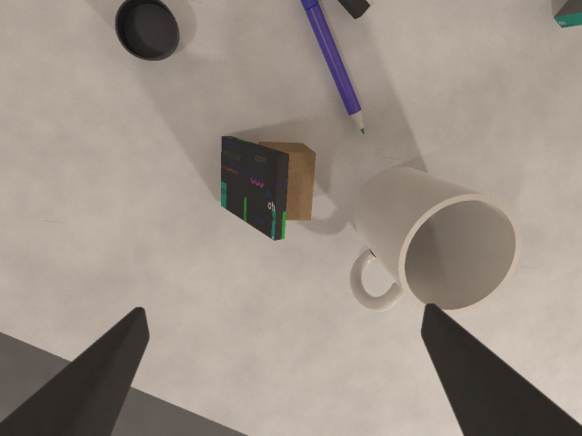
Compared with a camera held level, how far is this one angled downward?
69 deg.
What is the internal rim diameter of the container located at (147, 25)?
3.4 cm.
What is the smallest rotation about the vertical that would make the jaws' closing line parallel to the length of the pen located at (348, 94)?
64 deg.
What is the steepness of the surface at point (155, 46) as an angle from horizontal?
0 deg.
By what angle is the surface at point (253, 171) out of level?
66 deg.
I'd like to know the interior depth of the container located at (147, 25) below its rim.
1.9 cm.
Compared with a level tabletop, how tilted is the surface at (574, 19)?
90 deg.
